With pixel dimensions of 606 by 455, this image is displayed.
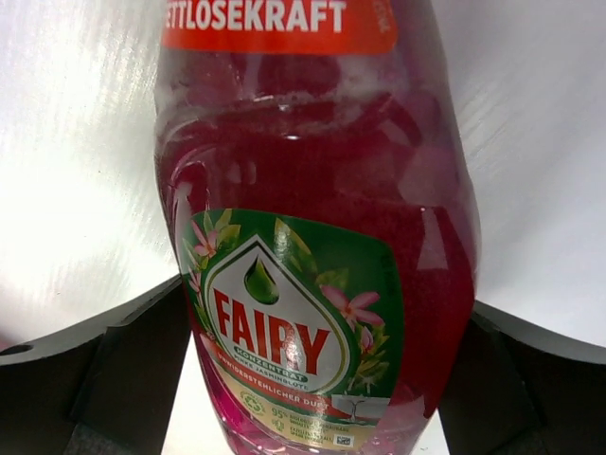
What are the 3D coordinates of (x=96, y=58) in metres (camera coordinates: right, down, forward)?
(-0.059, -0.048, 0.102)

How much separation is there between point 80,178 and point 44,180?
0.013 metres

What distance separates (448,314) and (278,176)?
0.047 metres

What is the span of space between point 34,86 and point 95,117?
0.058ft

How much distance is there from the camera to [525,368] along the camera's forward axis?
72mm

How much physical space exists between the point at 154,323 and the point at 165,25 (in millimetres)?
82

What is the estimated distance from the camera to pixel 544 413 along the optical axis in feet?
0.218

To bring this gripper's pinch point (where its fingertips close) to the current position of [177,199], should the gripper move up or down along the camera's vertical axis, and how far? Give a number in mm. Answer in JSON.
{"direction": "up", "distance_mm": 26}

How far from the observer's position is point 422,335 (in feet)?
0.262

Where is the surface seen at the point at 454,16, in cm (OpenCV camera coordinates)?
(3.7, -5.3, 9.1)

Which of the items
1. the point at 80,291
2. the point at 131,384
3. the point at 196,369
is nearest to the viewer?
the point at 131,384

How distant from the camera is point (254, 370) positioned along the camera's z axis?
89mm

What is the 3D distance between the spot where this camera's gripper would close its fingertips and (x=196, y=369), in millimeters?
92

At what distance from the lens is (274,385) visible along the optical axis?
8.8 centimetres

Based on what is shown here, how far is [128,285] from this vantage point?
160 mm

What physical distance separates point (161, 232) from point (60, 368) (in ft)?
0.255

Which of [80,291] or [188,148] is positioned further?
[80,291]

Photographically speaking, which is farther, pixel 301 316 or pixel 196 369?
pixel 196 369

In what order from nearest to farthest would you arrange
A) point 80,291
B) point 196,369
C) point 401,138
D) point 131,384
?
point 401,138, point 131,384, point 80,291, point 196,369

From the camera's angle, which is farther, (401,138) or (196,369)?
(196,369)

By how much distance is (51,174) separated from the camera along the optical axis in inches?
5.01

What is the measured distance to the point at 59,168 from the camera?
0.125 m

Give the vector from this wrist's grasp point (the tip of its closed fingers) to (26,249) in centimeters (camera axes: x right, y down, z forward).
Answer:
(-11.3, -1.2, 0.1)

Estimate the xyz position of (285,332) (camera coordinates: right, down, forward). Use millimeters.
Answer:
(-5, 22, 80)

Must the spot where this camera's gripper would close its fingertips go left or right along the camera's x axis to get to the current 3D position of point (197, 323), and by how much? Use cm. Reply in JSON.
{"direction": "left", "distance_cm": 2.7}

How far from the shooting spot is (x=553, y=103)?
10.3 centimetres

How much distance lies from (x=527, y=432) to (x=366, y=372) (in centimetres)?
3.3
